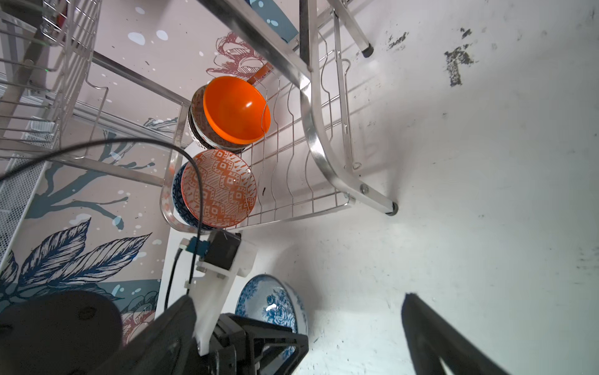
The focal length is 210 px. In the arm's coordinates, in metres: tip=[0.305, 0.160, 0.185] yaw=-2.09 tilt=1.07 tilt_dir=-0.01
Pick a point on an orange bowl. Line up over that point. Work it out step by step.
Orange bowl: pixel (233, 110)
Where the gripper would land: (409, 290)
Error right in the picture ≈ -0.200 m
Error up in the picture ≈ 0.261 m
Picture right, in the arm's axes = (cos(yaw), sin(yaw)) = (cos(-2.09), sin(-2.09)) = (-0.496, -0.868)
Picture up, in the arm's axes = (-sin(yaw), cos(yaw)) = (0.868, -0.496)
Move = error right × picture right + error up × picture up = -0.200 × (-0.496, -0.868) + 0.261 × (0.868, -0.496) = (0.326, 0.044) m
Goal = tip + move = (0.305, 0.160) + (0.326, 0.044) = (0.631, 0.204) m
Distance to move = √(0.326² + 0.044²) = 0.329 m
Already lined up (within 0.02 m)? 0.329 ≥ 0.02, so no
